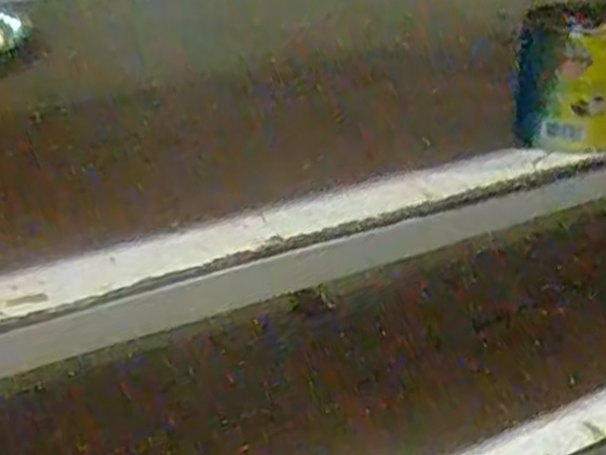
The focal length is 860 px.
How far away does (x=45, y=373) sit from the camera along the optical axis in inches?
16.11

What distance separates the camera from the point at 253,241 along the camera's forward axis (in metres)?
0.459

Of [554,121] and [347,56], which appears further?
[347,56]

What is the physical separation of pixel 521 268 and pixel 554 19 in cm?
16.4

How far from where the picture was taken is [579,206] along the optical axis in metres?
0.554

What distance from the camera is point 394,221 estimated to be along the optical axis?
48.5 centimetres

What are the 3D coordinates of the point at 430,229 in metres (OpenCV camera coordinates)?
(0.073, 0.001, 0.495)

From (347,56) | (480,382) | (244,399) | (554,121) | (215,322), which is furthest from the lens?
(347,56)

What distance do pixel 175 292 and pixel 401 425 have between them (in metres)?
0.234

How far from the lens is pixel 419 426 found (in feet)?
2.001

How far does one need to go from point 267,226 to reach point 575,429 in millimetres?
375

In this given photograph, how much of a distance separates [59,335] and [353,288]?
16.4 cm

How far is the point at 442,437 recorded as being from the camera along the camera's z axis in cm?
63.9

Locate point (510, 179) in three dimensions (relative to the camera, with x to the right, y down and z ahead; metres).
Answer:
(0.128, -0.029, 0.530)

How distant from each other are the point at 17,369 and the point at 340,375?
20.1 cm

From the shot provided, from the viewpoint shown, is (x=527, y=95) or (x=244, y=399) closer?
(x=244, y=399)

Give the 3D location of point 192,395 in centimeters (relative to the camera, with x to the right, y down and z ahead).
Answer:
(-6.0, 9.1, 46.8)

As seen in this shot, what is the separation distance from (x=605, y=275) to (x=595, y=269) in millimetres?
18

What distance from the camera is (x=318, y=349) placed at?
503mm

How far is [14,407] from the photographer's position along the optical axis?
412mm

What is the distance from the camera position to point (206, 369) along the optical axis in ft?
1.517

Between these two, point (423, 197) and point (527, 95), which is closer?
point (423, 197)

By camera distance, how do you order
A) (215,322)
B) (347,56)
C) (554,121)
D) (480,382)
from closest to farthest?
1. (215,322)
2. (554,121)
3. (480,382)
4. (347,56)
